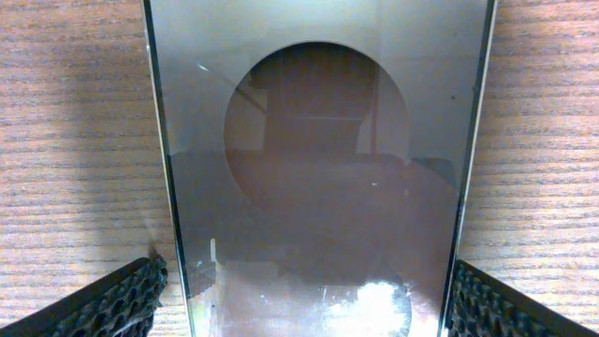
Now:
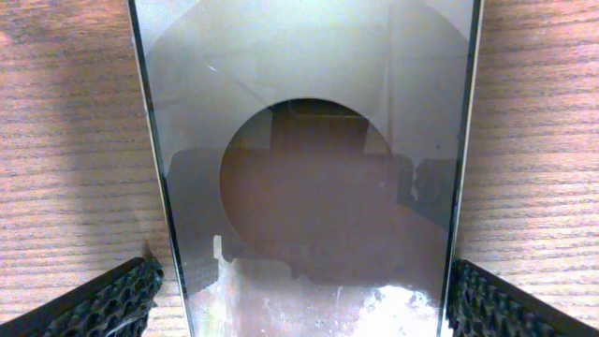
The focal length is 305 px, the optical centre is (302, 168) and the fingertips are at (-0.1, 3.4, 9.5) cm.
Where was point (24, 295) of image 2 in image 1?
[35, 293]
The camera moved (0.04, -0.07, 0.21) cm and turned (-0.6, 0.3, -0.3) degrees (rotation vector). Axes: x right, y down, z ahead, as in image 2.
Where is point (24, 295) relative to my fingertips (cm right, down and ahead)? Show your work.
Same point in image 1: (35, 293)
Lens distortion: small
Corrected for the turn = (35, 293) rotated by (0.6, -0.3, 0.3) degrees = (33, 288)
Shift in x = 33 - 24 = 9 px, too small to triangulate
Depth by eye ≈ 10.0 cm
Right of the camera = (x - centre x) * depth / focal length = (24 - 302) * 10.0 / 305 = -9.1 cm
Down from the camera = (y - centre y) * depth / focal length = (295 - 168) * 10.0 / 305 = 4.2 cm
Offset = (right, down, depth) - fingertips = (-9.1, 4.2, 10.0) - (-0.1, 3.4, 9.5) = (-9.0, 0.8, 0.5) cm
Would closing now pinch that exact spot? no
